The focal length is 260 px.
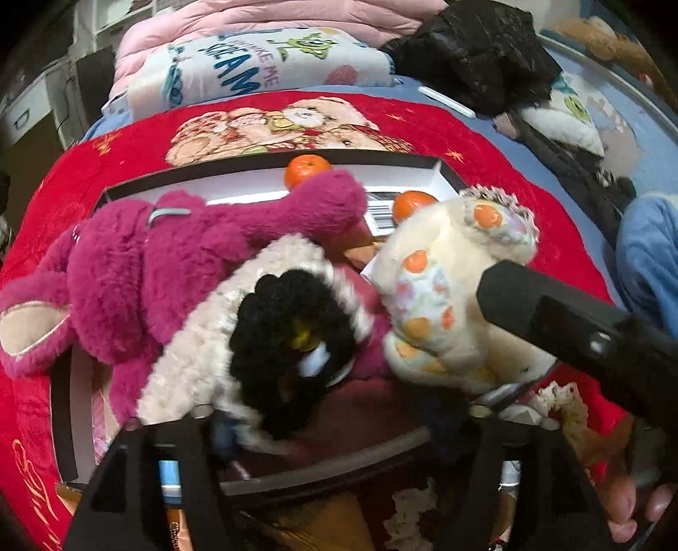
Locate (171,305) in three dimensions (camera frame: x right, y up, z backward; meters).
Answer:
(-0.072, -0.006, -0.094)

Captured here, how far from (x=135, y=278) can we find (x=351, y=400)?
0.120m

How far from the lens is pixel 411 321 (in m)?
0.092

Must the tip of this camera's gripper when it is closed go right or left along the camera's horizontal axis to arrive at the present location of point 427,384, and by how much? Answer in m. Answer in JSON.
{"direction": "right", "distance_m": 0.036}

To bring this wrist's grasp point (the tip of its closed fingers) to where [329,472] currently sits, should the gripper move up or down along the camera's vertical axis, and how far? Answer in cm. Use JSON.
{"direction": "down", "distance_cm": 4.8}

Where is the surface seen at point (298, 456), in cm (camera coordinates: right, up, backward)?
(-2.0, -8.0, -10.6)

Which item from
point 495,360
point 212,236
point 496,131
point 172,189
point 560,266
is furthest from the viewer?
point 496,131

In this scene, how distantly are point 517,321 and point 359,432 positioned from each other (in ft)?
0.306

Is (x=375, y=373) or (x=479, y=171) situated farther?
(x=479, y=171)

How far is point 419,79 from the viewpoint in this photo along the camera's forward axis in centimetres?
59.1

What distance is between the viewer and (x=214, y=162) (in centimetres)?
16.6

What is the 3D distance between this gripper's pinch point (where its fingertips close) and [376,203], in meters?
0.137

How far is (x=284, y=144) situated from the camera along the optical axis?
252mm

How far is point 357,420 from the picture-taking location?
120mm

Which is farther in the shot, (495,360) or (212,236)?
(212,236)

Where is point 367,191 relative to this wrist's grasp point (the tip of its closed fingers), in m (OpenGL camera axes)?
(0.025, 0.122, -0.086)

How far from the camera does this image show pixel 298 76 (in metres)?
0.393

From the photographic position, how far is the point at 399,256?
0.099 m

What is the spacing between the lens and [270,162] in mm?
182

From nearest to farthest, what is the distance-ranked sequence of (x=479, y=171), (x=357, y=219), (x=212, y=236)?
(x=212, y=236) < (x=357, y=219) < (x=479, y=171)

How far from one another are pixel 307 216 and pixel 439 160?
184mm

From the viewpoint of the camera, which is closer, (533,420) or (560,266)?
(533,420)

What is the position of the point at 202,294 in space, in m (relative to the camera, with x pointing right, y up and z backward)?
(-0.059, -0.001, -0.100)

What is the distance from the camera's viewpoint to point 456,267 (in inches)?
3.46

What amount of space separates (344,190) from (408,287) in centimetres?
6.2

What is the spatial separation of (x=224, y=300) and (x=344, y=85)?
580 millimetres

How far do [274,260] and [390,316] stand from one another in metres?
0.054
